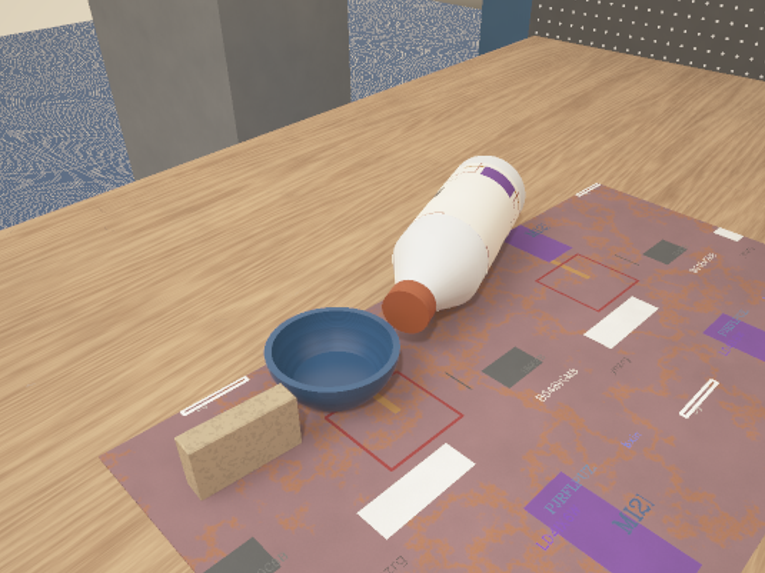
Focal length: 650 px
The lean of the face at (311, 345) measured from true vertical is 32 degrees.
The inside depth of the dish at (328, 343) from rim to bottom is 2.3 cm.
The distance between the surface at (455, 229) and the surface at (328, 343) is 10.7 cm.
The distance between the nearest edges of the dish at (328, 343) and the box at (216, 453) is 0.6 cm.
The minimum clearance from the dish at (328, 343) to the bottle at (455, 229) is 0.5 cm.
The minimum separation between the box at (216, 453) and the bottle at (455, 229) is 8.6 cm.
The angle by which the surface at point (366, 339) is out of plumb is 26 degrees.
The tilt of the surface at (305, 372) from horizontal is 2 degrees.
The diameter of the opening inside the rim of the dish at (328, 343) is 6.7 cm.
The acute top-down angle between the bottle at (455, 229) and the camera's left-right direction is 67 degrees.
